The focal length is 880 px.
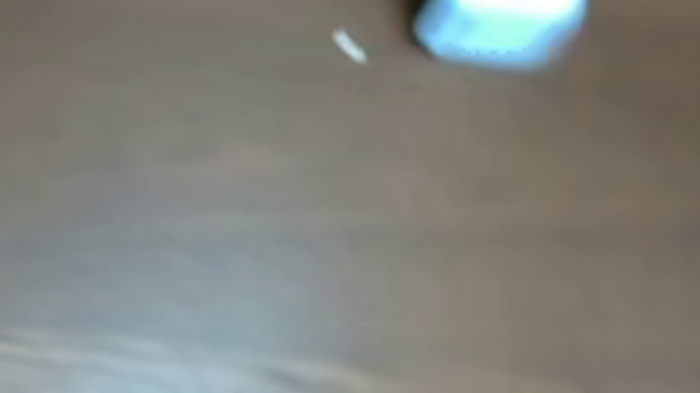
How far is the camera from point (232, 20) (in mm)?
544

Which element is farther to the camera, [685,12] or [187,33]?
[685,12]

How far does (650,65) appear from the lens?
0.67 m

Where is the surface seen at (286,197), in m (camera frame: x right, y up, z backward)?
(-0.039, -0.001, -0.512)

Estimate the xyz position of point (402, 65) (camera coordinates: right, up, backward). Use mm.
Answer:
(31, 85, -583)

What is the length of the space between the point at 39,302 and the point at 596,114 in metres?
0.40

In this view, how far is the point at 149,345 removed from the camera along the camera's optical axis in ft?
1.46

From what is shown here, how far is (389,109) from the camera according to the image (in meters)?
0.56

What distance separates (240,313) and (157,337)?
0.160 feet

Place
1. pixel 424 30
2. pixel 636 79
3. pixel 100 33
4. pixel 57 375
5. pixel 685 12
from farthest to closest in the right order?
pixel 685 12 > pixel 636 79 > pixel 424 30 > pixel 100 33 > pixel 57 375

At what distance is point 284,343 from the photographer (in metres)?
0.48

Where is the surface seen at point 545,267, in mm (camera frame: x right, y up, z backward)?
(116, -44, -565)

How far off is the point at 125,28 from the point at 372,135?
165 millimetres

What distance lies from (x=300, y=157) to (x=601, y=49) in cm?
25.9

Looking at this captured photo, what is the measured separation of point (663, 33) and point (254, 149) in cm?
34.6

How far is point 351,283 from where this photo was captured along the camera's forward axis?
0.51m

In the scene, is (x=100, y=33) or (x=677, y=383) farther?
(x=677, y=383)

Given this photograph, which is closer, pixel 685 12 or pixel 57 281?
pixel 57 281

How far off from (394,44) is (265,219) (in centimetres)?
16.2

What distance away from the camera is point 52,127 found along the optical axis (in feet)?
1.54

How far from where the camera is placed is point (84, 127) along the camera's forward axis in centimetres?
47.7

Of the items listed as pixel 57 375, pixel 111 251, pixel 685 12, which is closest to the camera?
pixel 57 375

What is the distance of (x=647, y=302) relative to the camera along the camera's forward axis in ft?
1.92
